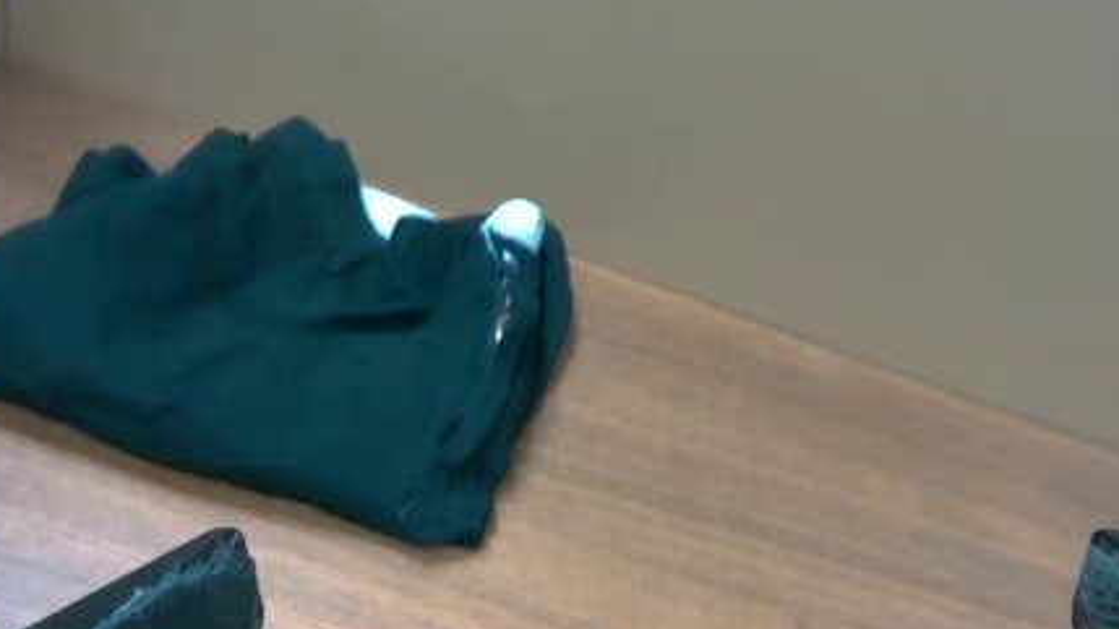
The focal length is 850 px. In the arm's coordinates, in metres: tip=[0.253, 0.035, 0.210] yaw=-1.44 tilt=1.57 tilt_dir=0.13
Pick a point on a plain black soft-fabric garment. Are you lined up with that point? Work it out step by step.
Plain black soft-fabric garment: at (311, 361)
Going straight down, the gripper lands: below the picture
Error right in the picture ≈ -0.114 m
Error up in the picture ≈ 0.264 m
Picture right, in the arm's axes = (cos(yaw), sin(yaw)) = (cos(-1.44), sin(-1.44)) = (0.130, -0.991)
Picture up, in the arm's axes = (-sin(yaw), cos(yaw)) = (0.991, 0.130)
Move = error right · picture right + error up · picture up = -0.114 · (0.130, -0.991) + 0.264 · (0.991, 0.130) = (0.247, 0.147) m
New position = tip + move = (0.253, 0.035) + (0.247, 0.147) = (0.500, 0.182) m
Distance to move = √(0.247² + 0.147²) = 0.287 m
Lined up (within 0.02 m)? 0.287 ≥ 0.02, so no
